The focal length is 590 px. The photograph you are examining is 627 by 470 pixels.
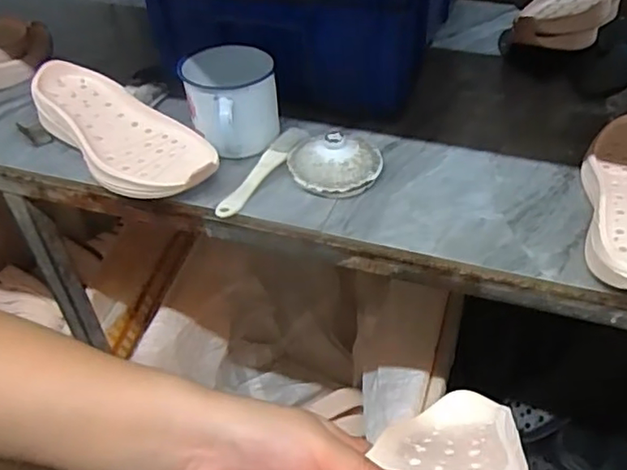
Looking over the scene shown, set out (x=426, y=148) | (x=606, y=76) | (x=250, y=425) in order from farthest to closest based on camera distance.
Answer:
(x=606, y=76)
(x=426, y=148)
(x=250, y=425)

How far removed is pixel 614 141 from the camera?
24.85 inches

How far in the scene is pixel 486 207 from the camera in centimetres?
60.9

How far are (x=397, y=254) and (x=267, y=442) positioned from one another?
298 millimetres

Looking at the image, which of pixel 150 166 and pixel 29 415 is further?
pixel 150 166

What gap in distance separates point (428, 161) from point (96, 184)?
37.6cm

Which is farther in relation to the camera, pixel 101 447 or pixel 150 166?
pixel 150 166

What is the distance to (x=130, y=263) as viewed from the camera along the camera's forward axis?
1531mm

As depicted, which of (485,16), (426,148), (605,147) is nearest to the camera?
(605,147)

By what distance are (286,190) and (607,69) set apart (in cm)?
51.9

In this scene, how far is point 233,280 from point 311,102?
1.796 ft

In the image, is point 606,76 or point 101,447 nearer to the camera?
point 101,447

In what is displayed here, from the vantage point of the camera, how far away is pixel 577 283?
0.527 m

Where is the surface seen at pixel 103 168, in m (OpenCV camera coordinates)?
(-0.221, -0.073, 0.651)

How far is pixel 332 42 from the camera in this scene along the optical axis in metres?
0.696

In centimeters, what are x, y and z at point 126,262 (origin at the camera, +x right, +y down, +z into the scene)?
(-45.9, 6.4, 153.5)

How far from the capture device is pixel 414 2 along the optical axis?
624 millimetres

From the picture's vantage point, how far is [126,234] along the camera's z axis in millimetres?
1537

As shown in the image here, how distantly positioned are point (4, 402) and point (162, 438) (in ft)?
0.287

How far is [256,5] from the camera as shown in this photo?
70.6 cm

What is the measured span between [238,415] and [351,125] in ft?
1.591

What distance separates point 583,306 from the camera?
533mm

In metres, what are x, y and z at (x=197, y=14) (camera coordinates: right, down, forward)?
(-0.143, -0.278, 0.747)
